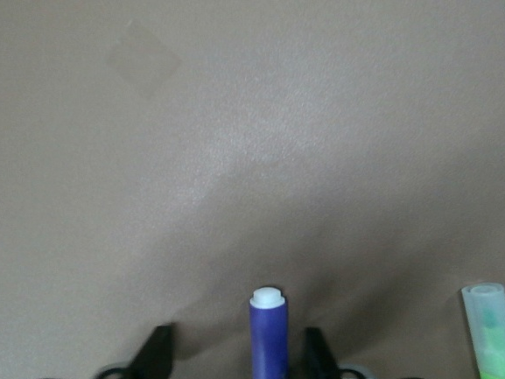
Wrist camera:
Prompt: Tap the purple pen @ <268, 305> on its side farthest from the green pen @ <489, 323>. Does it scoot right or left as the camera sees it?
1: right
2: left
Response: 1

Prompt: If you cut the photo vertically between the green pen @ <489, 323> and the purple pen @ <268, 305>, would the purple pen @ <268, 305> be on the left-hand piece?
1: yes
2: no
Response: 1

